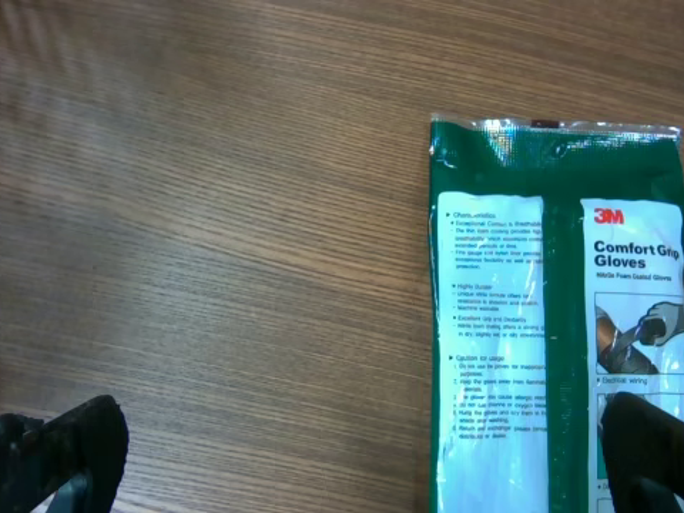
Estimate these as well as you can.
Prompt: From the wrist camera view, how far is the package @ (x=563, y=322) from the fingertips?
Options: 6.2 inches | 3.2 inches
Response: 6.2 inches

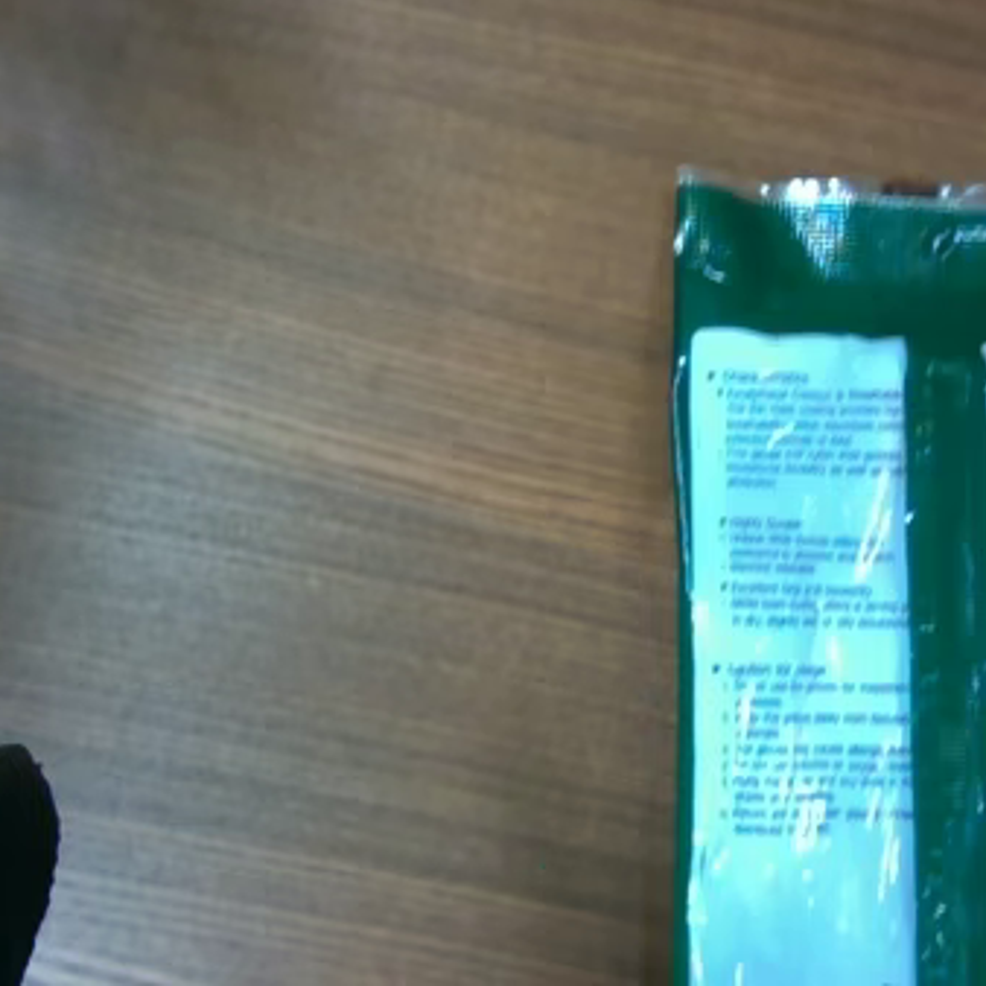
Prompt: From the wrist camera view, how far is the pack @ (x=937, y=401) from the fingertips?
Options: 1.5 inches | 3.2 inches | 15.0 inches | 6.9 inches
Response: 6.9 inches

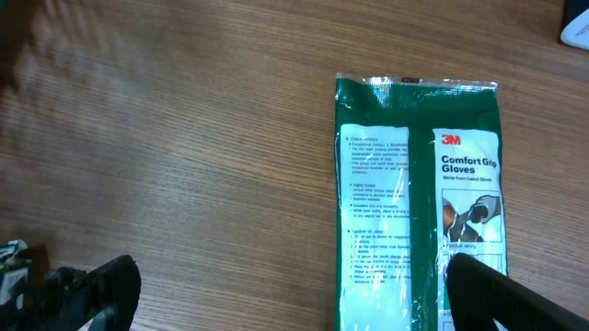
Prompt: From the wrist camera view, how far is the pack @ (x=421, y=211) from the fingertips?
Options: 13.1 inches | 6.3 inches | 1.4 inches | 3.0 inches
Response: 6.3 inches

